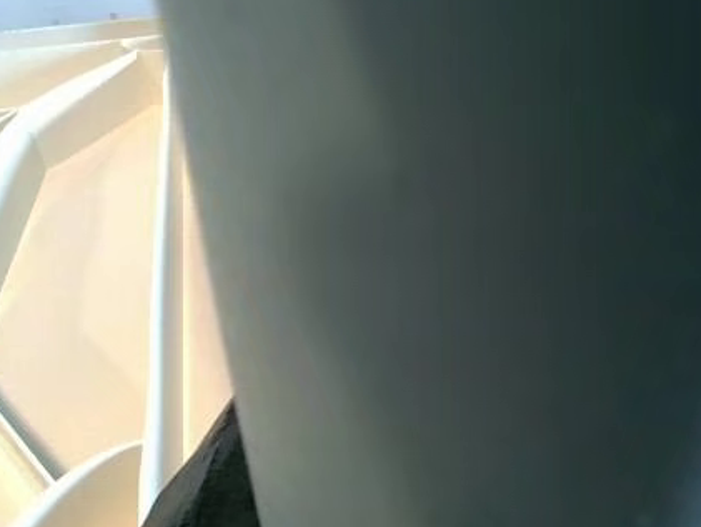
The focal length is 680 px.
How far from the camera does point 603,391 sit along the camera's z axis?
0.045 metres

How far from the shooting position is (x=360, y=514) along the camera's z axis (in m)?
0.055

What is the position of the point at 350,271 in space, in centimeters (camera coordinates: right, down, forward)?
(0.0, 0.1, 4.9)

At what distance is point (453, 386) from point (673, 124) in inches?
0.89

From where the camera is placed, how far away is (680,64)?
38 mm

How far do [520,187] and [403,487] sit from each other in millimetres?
25

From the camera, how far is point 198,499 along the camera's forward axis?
0.065 meters

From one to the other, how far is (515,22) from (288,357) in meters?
0.030

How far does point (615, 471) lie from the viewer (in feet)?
0.154

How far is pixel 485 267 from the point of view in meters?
0.044

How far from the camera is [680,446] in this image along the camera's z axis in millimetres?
46

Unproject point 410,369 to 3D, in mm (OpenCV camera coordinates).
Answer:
(4, 8, 48)

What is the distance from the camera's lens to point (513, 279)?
44 mm

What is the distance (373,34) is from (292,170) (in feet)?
0.038

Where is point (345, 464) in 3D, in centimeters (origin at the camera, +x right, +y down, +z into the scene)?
(0.0, 1.6, 5.3)

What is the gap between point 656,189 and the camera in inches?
1.59
